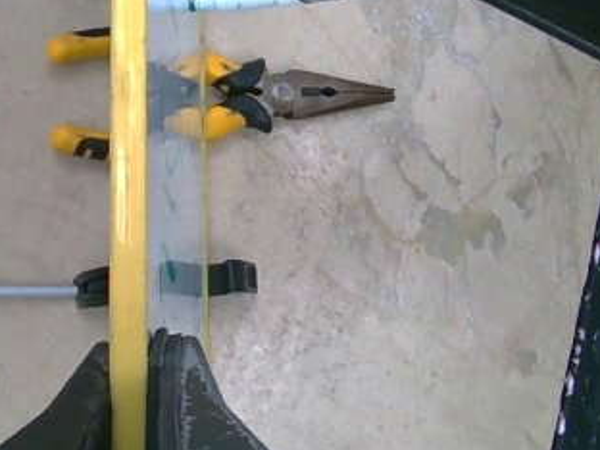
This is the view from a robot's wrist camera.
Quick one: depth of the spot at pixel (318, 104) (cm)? Roughly 37.8 cm.
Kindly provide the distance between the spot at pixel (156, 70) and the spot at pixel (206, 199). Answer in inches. approx 8.5 in
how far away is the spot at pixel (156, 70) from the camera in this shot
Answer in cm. Approximately 14.2 cm.
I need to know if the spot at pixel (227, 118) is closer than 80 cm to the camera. yes
